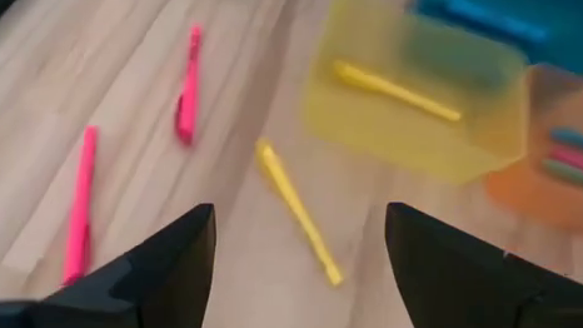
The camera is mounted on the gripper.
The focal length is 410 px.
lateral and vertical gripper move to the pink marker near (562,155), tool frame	right: 11.1 inches, down: 3.3 inches
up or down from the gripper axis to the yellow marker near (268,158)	down
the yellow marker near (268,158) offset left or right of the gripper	left: 0.4 inches
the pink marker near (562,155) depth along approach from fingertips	11.0 inches
